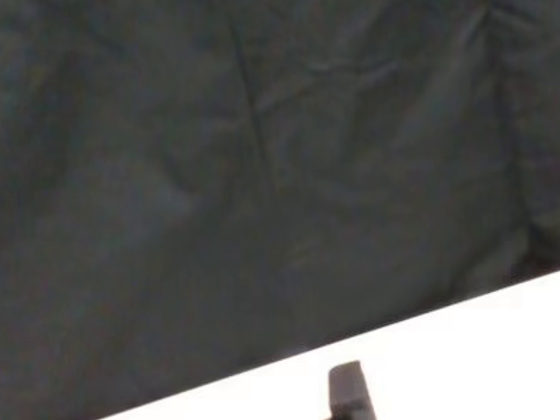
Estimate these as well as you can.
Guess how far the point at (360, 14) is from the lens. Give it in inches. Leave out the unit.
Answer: 20.1
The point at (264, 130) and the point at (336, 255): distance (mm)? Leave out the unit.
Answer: 99
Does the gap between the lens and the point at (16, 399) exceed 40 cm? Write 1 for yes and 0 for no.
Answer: 1
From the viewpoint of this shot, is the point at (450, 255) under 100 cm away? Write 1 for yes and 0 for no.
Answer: 1
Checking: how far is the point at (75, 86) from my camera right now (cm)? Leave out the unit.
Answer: 48.6
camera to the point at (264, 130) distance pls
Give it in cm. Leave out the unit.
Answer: 51.5
